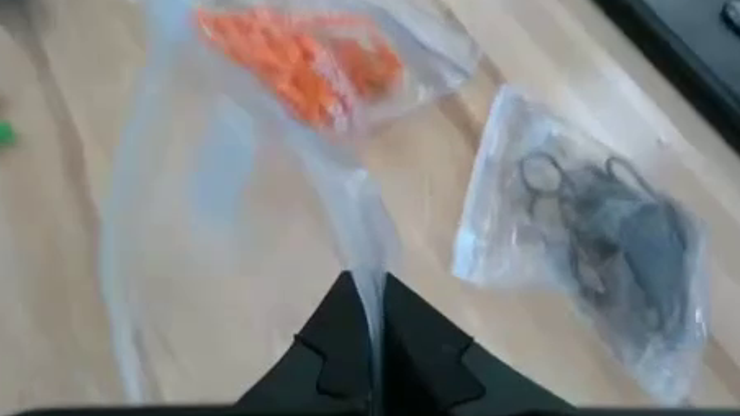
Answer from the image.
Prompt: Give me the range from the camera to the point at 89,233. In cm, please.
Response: That's 22.2 centimeters.

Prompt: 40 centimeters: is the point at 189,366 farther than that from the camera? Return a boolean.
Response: false

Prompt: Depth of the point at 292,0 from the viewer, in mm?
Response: I'd say 309 millimeters.

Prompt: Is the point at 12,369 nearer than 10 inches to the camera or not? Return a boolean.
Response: true

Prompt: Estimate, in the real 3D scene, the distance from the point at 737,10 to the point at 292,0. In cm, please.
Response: 181.4 centimeters or so.

